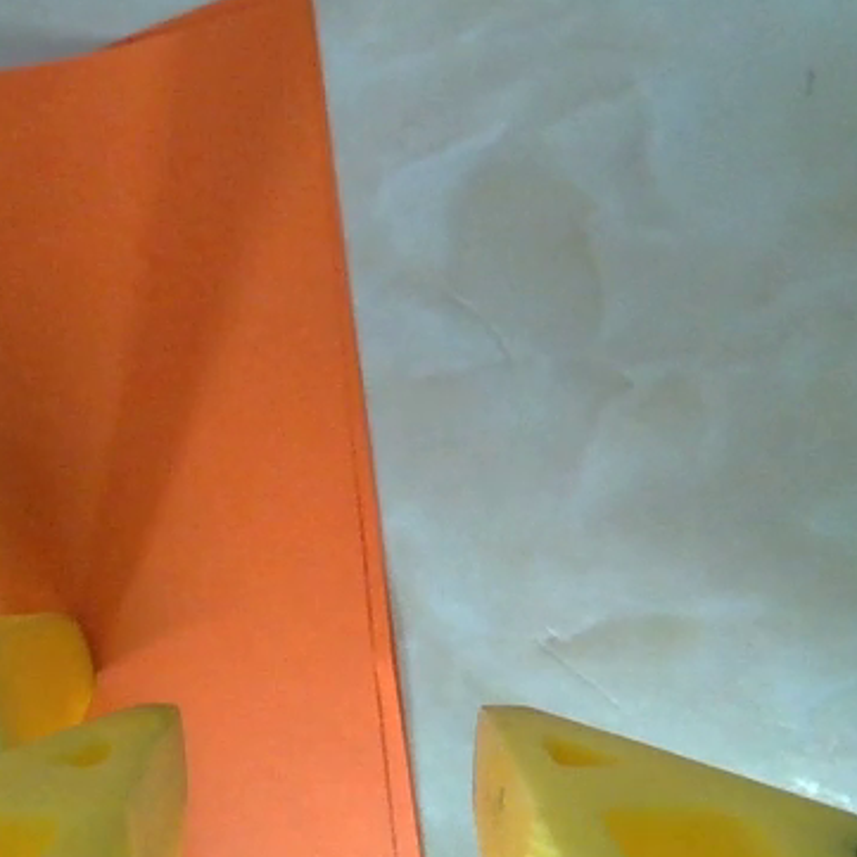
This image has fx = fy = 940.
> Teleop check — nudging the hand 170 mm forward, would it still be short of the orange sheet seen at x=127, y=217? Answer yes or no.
No
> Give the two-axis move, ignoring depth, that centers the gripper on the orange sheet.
Left 34 mm and up 31 mm
